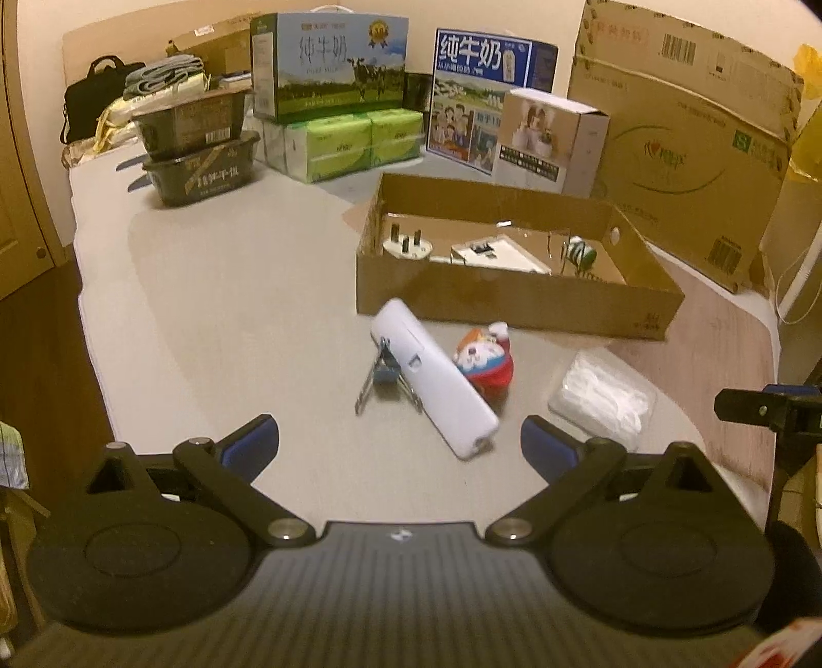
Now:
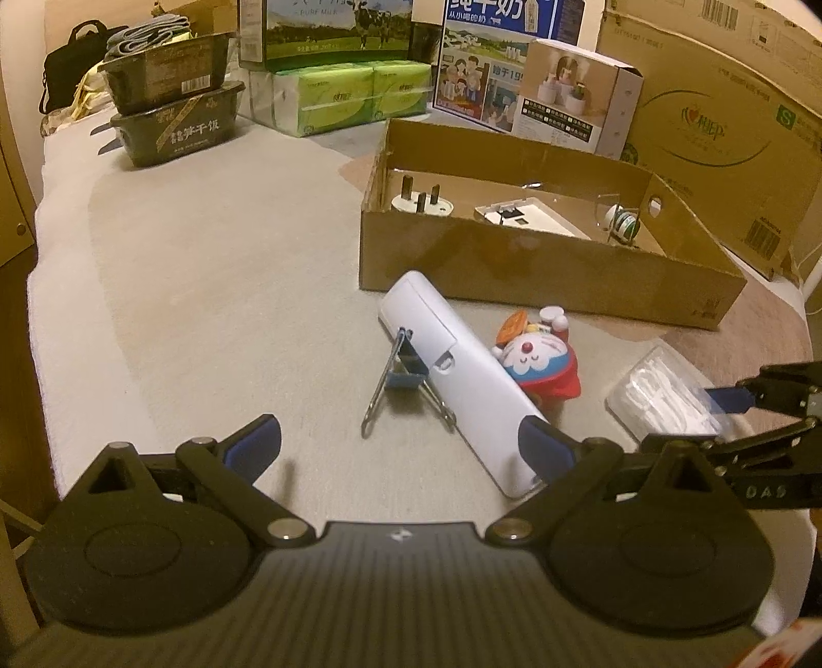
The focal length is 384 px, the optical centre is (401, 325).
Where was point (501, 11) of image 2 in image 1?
[483, 62]
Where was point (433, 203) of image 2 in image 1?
[415, 244]
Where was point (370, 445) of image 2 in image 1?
[361, 420]
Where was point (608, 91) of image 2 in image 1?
[571, 136]
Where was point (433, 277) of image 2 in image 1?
[412, 303]
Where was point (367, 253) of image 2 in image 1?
[362, 286]
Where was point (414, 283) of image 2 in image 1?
[395, 308]
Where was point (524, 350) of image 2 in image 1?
[470, 353]
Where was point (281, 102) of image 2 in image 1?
[292, 152]
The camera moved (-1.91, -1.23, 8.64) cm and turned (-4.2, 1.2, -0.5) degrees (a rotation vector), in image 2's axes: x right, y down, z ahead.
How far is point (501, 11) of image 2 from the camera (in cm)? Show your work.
Match in image 1: (483, 62)
Lens distortion: too large to triangulate
Depth by eye ~ 44.1 cm
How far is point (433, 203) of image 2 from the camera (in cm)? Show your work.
Match in image 1: (415, 244)
Lens distortion: small
Without the rotation = (415, 244) rotated by (4.2, -1.2, 0.5) degrees = (408, 214)
Disparity in x = 408 - 433 = -25 px
Pixels from centre = 408 - 401 = 7 px
Depth = (focal length * move right - pixels from centre * move ahead) / disparity = (384 * (-1.91) - 7 * 8.64) / (-25) = (-733.44 - 60.48) / (-25) = -793.92 / (-25) = 31.8 cm
